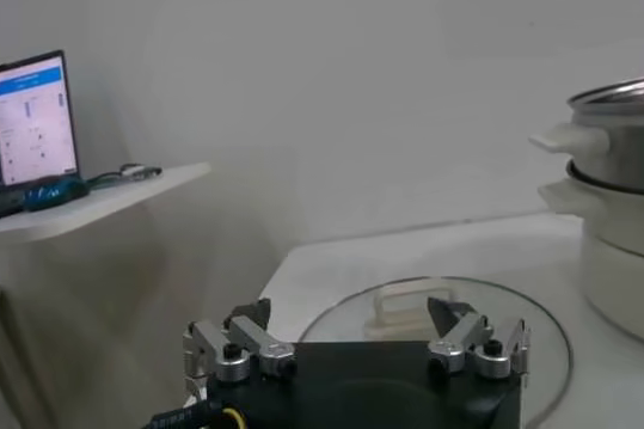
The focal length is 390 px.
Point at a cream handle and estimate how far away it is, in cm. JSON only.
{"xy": [574, 139], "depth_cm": 34.5}
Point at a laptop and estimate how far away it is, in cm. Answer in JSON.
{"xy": [8, 122], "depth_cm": 74.1}
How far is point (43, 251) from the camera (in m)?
0.933
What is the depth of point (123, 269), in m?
0.906
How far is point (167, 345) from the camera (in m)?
0.951
